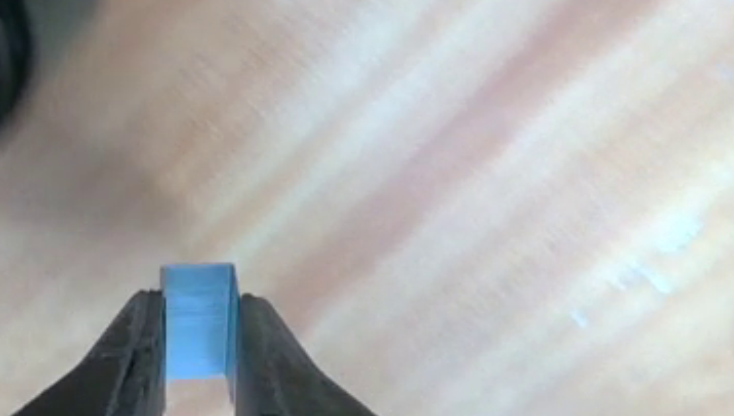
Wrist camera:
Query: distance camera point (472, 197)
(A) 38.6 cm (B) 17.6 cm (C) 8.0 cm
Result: (B) 17.6 cm
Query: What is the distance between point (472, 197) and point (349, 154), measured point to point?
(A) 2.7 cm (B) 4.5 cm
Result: (A) 2.7 cm
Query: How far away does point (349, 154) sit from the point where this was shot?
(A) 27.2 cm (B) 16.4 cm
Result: (B) 16.4 cm
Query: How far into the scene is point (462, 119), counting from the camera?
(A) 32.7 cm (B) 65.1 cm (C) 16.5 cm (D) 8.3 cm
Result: (C) 16.5 cm
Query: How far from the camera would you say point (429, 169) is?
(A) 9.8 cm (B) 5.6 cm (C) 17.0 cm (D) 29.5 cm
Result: (C) 17.0 cm
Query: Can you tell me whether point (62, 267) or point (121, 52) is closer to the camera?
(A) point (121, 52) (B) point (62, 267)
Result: (A) point (121, 52)
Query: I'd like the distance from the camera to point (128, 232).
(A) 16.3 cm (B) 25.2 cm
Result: (A) 16.3 cm
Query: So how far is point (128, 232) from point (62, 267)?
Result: 1.5 cm
